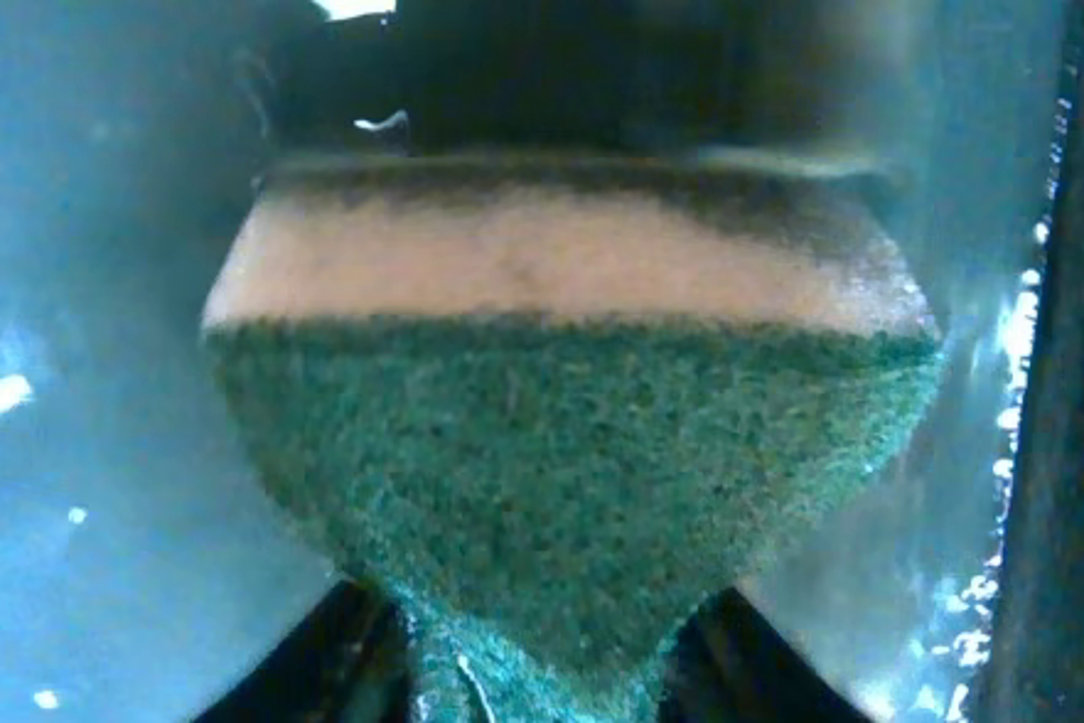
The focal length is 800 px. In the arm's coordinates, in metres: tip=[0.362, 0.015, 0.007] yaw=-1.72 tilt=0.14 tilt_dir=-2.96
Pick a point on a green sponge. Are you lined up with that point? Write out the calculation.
Green sponge: pixel (566, 434)
Going straight down, the gripper lands at: (530, 526)
Offset right in the image ≈ 0.003 m
Offset up in the image ≈ 0.037 m
Image right, in the arm's axes = (cos(yaw), sin(yaw)) = (cos(-1.72), sin(-1.72)) = (-0.149, -0.989)
Image up, in the arm's axes = (-sin(yaw), cos(yaw)) = (0.989, -0.149)
Move = offset right · image right + offset up · image up = 0.003 · (-0.149, -0.989) + 0.037 · (0.989, -0.149) = (0.036, -0.008) m
Goal = tip + move = (0.362, 0.015) + (0.036, -0.008) = (0.398, 0.007) m
Length of the move = √(0.036² + (-0.008)²) = 0.037 m
Lined up (within 0.02 m)? 0.037 ≥ 0.02, so no
